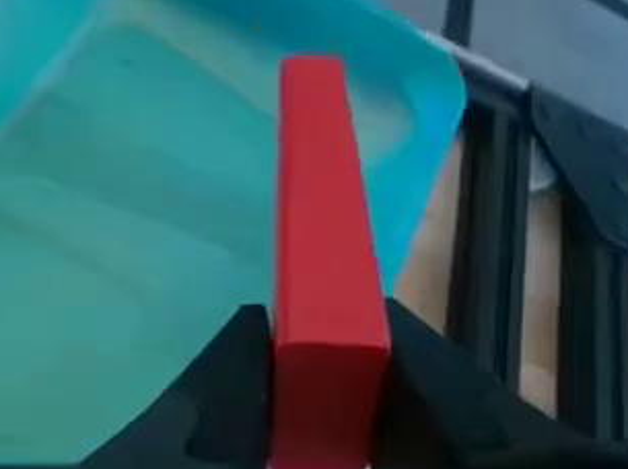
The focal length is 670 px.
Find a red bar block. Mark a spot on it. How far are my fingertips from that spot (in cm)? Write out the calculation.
Where the fingertips would meet: pixel (300, 333), depth ≈ 10.9 cm
Red bar block: pixel (316, 237), depth ≈ 10.0 cm
Forward = object depth − fingertip depth = 10.0 − 10.9 = -0.9 cm
Right of the fingertips ≈ 0.1 cm
Down from the fingertips ≈ -1.6 cm
Total distance = √(forward² + right² + down²) = √((-0.9)² + 0.1² + (-1.6)²) = 1.8 cm
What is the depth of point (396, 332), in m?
0.088
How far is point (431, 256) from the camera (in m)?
0.284
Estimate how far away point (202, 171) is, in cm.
25.3
